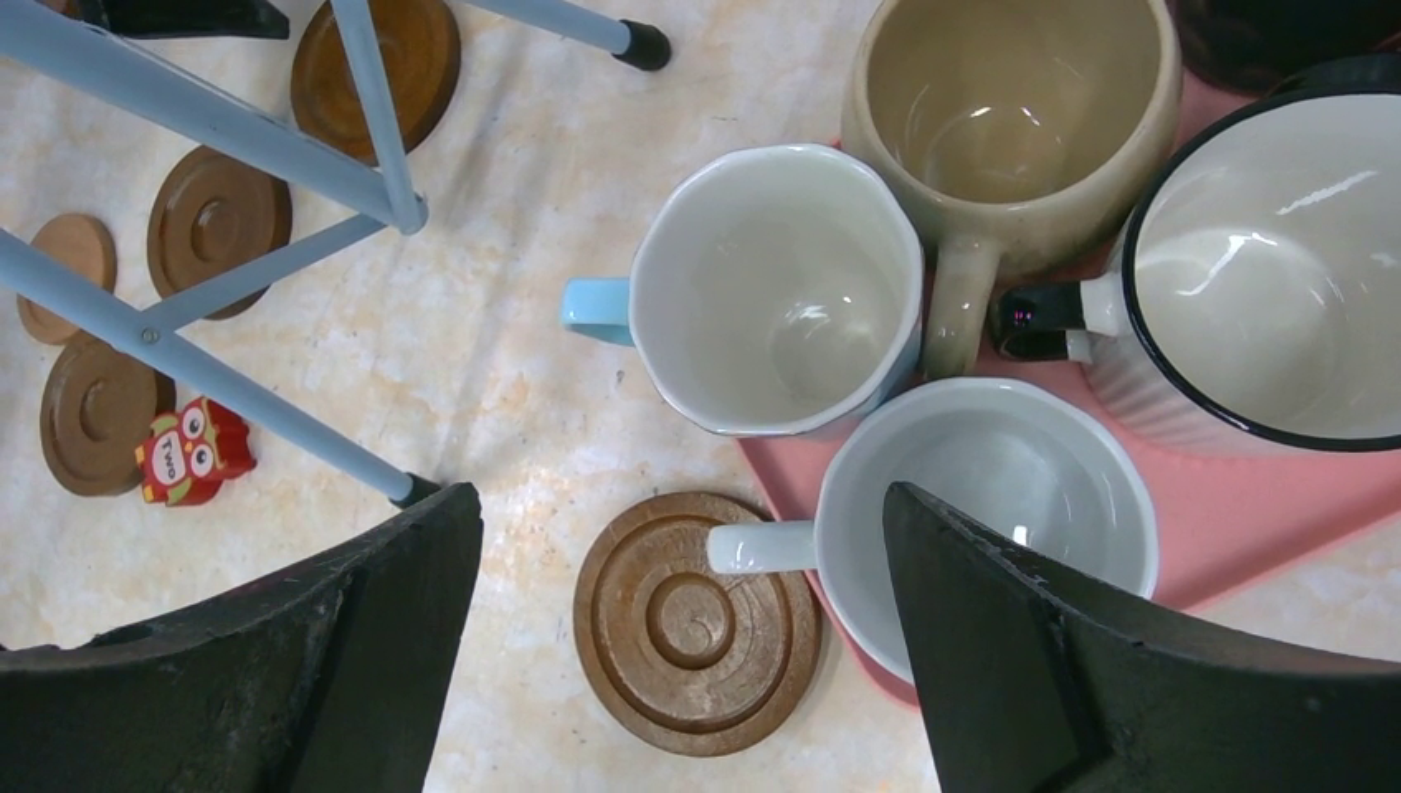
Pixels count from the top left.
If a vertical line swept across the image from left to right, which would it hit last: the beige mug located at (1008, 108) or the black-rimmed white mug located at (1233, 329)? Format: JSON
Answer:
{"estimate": "the black-rimmed white mug"}
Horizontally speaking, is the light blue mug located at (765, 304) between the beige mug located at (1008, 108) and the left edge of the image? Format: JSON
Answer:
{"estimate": "yes"}
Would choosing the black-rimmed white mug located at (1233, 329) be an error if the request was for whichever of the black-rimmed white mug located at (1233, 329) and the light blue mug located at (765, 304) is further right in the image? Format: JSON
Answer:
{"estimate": "no"}
